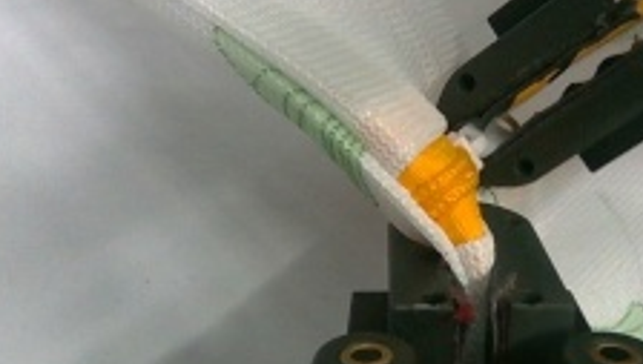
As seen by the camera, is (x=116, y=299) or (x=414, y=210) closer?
(x=414, y=210)

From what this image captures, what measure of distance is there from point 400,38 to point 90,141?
6.8cm

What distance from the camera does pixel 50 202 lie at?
0.126 m

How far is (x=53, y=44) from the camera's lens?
139 mm

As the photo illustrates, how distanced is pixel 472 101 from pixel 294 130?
0.128 ft

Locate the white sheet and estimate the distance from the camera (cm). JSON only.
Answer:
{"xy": [4, 253], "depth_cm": 12.0}

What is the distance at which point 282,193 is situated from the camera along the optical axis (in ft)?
0.450

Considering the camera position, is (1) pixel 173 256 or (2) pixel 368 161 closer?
(2) pixel 368 161

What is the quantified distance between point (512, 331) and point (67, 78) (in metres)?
0.106

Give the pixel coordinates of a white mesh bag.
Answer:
[334,10]

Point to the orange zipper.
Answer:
(446, 184)

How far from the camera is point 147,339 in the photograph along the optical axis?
0.394 ft

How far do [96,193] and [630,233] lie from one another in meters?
0.125

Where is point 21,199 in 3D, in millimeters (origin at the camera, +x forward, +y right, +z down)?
(125, -56, 4)

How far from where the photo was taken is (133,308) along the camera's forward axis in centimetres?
12.2

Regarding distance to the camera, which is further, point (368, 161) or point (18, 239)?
point (18, 239)

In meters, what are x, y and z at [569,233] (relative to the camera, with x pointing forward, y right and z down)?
(0.148, 0.062, 0.013)

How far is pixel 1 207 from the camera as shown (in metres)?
0.124

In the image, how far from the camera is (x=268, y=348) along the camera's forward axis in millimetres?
124

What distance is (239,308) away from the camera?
12.6 cm
